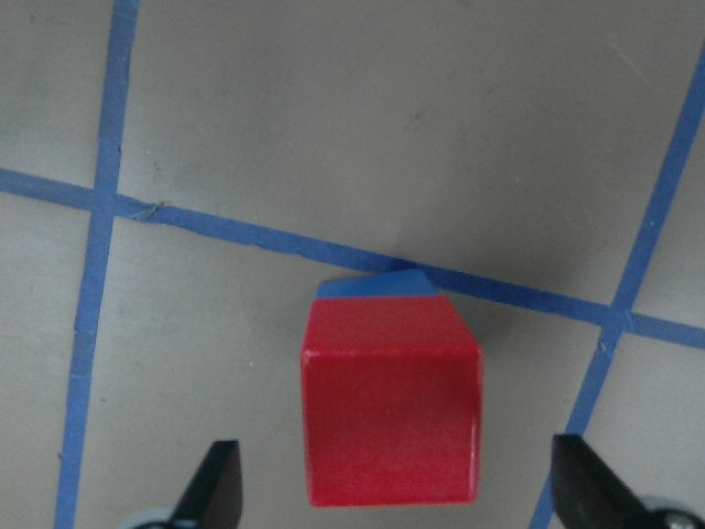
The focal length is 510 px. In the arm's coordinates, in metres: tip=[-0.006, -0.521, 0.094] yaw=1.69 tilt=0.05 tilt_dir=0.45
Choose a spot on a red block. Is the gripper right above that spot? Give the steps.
Red block: pixel (392, 364)
Spot straight below the gripper: (392, 449)
Offset right in the image ≈ -0.001 m
Offset up in the image ≈ 0.034 m
Image right, in the arm's axes = (cos(yaw), sin(yaw)) = (cos(1.69), sin(1.69)) = (-0.119, 0.993)
Image up, in the arm's axes = (-sin(yaw), cos(yaw)) = (-0.993, -0.119)
Move = offset right · image right + offset up · image up = -0.001 · (-0.119, 0.993) + 0.034 · (-0.993, -0.119) = (-0.034, -0.005) m
New position = tip + move = (-0.006, -0.521) + (-0.034, -0.005) = (-0.040, -0.526) m
Length of the move = √((-0.034)² + (-0.005)²) = 0.034 m
Lined up (within 0.02 m)? 0.034 ≥ 0.02, so no
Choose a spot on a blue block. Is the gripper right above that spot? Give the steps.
Blue block: pixel (412, 281)
Spot straight below the gripper: (392, 449)
Offset right in the image ≈ 0.013 m
Offset up in the image ≈ 0.042 m
Image right, in the arm's axes = (cos(yaw), sin(yaw)) = (cos(1.69), sin(1.69)) = (-0.119, 0.993)
Image up, in the arm's axes = (-sin(yaw), cos(yaw)) = (-0.993, -0.119)
Move = offset right · image right + offset up · image up = 0.013 · (-0.119, 0.993) + 0.042 · (-0.993, -0.119) = (-0.043, 0.008) m
New position = tip + move = (-0.006, -0.521) + (-0.043, 0.008) = (-0.049, -0.513) m
Length of the move = √((-0.043)² + 0.008²) = 0.044 m
Lined up (within 0.02 m)? 0.044 ≥ 0.02, so no
